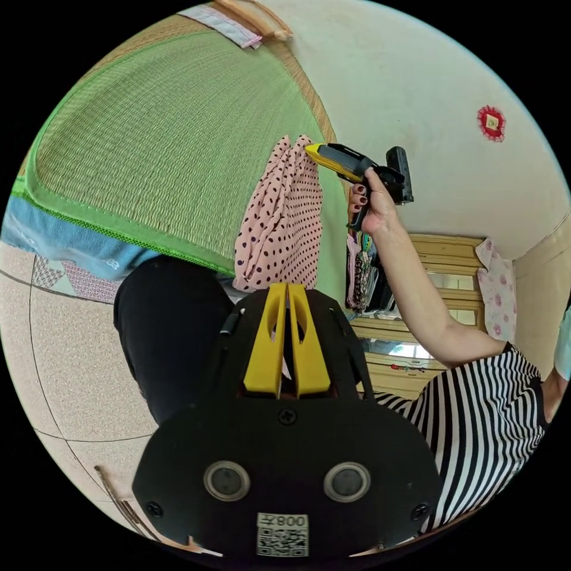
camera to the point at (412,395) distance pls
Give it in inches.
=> 52.7 in.
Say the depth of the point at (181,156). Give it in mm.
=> 133 mm.
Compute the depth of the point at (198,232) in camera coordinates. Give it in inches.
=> 6.8 in.
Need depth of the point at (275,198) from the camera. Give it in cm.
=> 25.4 cm.
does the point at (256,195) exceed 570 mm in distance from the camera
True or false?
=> False.
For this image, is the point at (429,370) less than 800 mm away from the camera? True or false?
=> False.
